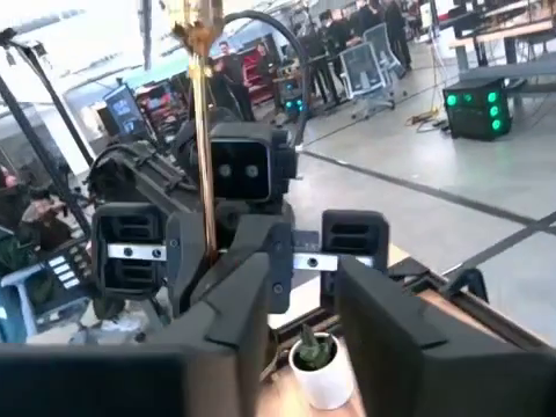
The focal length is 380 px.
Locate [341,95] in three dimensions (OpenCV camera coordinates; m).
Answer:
(0.921, -1.651, 5.501)

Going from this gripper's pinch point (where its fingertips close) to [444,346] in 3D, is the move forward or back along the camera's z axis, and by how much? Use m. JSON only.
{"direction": "back", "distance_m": 0.050}

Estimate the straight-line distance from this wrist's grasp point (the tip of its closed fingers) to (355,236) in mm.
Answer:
137

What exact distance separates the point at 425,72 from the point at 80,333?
5.146m

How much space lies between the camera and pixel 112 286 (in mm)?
255

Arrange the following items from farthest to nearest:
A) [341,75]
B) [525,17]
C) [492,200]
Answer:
1. [341,75]
2. [525,17]
3. [492,200]

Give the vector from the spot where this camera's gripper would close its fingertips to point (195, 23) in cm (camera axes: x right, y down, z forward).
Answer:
(-4.1, -9.1, 3.7)

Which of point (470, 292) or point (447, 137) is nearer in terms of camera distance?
point (470, 292)

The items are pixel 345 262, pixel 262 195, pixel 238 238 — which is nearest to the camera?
pixel 345 262

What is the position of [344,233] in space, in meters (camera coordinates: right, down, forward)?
(0.043, 0.016, 0.243)

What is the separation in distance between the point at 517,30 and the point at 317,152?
8.135 feet

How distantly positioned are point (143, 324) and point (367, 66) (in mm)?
4574

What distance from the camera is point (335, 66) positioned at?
5.352 metres

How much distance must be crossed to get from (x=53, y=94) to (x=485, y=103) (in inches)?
130.63

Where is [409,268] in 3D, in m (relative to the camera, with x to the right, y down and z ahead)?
(0.244, 0.110, 0.703)

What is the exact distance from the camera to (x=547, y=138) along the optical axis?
2.908 meters

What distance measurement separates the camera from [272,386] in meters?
0.596

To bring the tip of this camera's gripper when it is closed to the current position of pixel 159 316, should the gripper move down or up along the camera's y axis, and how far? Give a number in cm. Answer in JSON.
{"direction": "down", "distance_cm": 52.5}

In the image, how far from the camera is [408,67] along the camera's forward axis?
5345mm

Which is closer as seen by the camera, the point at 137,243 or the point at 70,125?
the point at 137,243

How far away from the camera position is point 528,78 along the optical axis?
10.769ft

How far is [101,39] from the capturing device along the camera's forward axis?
400.6cm

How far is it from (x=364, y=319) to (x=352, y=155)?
426.1cm

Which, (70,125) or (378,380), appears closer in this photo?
(378,380)

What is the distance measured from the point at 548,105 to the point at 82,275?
4.004 metres

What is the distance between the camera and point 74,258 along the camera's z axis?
181.1 cm

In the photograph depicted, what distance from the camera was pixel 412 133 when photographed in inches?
164.04
